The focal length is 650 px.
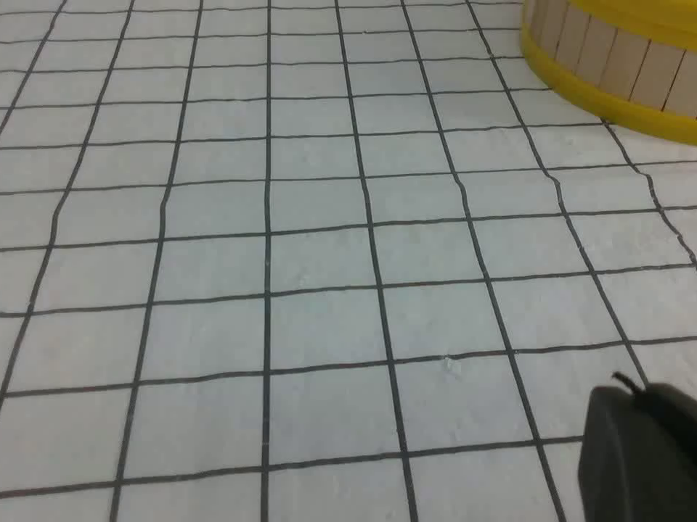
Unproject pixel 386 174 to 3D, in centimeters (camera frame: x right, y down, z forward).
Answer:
(2.0, -4.5, 34.1)

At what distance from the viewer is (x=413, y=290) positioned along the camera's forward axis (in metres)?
0.284

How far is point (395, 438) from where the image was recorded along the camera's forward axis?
0.233 m

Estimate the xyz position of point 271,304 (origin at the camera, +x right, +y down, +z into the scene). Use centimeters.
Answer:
(-3.2, 1.8, 27.8)

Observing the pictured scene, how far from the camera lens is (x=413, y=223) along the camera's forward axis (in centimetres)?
31.4

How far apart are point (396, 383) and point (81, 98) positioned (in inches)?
10.26

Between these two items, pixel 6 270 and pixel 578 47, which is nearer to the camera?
pixel 6 270

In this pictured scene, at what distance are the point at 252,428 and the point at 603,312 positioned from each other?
0.503 feet

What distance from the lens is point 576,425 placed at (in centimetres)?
23.7

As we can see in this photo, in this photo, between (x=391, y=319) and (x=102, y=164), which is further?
(x=102, y=164)

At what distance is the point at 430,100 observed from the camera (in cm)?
39.1

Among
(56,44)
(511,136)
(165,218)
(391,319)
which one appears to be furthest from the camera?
(56,44)

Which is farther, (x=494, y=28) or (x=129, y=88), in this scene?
(x=494, y=28)

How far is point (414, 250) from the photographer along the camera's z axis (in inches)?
11.86

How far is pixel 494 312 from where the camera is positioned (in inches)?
10.83

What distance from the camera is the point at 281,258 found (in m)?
0.297

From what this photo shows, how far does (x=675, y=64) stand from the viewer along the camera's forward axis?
1.116ft

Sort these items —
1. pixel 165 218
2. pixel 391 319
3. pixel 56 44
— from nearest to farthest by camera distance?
pixel 391 319
pixel 165 218
pixel 56 44

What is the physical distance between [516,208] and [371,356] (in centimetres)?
11.7

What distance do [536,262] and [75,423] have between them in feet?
0.658

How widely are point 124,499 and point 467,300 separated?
0.152m

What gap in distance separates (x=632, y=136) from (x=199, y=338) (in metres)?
0.263

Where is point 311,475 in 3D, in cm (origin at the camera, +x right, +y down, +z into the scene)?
(-1.2, 7.3, 22.3)
